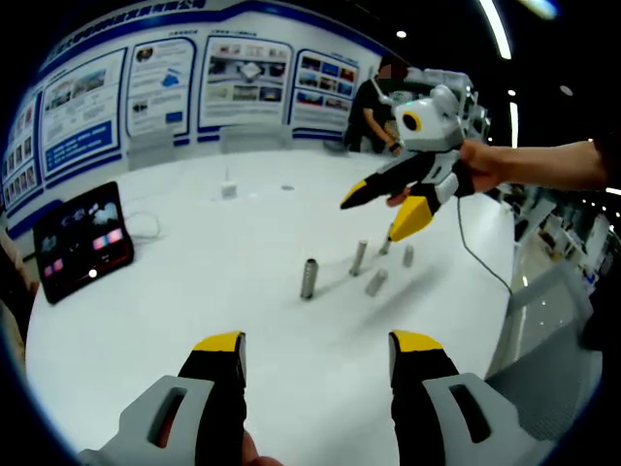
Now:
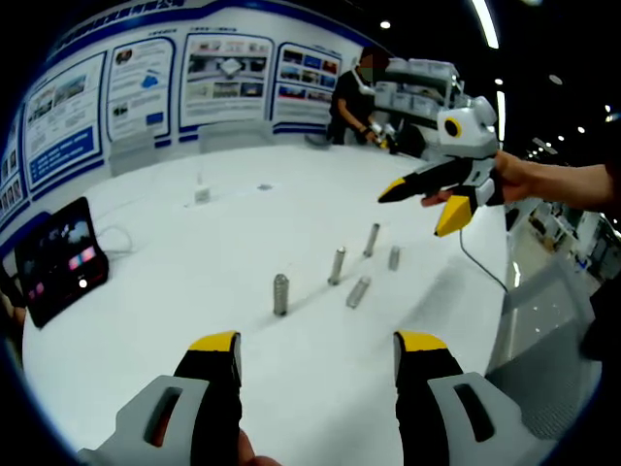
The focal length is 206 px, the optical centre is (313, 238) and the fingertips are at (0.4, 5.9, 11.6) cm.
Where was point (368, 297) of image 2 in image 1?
[384, 289]
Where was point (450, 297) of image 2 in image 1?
[458, 296]
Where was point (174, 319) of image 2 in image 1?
[199, 304]
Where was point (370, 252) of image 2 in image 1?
[386, 251]
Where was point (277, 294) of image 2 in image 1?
[306, 278]
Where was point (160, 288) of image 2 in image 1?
[187, 273]
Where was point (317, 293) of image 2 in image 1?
[340, 282]
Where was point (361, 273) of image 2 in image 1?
[379, 267]
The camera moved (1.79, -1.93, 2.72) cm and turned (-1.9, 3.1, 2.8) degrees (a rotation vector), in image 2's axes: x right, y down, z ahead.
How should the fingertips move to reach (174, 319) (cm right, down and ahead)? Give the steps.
Same point in image 1: (199, 304)
Lens distortion: too large to triangulate
Depth by eye ≈ 18.5 cm
Right of the camera ≈ -16.2 cm
Down from the camera ≈ 9.5 cm
From the fingertips = (right, down, depth) − fingertips = (-16.2, 9.5, 18.5) − (0.4, 5.9, 11.6) = (-16.6, 3.6, 6.9) cm
Would the fingertips close on that exact spot? no
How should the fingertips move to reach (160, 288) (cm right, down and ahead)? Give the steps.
Same point in image 1: (187, 273)
Lens distortion: too large to triangulate
Depth by eye ≈ 21.5 cm
Right of the camera ≈ -20.6 cm
Down from the camera ≈ 6.8 cm
From the fingertips = (right, down, depth) − fingertips = (-20.6, 6.8, 21.5) − (0.4, 5.9, 11.6) = (-21.0, 0.9, 9.9) cm
Would the fingertips close on that exact spot? no
